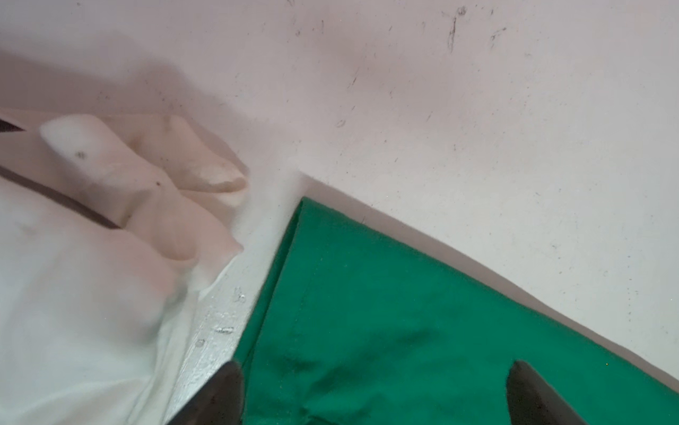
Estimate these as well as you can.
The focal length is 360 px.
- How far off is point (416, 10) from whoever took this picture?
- 17.7 cm.
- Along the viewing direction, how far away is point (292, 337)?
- 18.4 cm.
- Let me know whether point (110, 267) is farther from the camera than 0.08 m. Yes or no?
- Yes.
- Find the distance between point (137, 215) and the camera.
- 12.7 cm.
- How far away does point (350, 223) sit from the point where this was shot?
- 17.7 cm.
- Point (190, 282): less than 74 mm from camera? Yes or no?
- No.
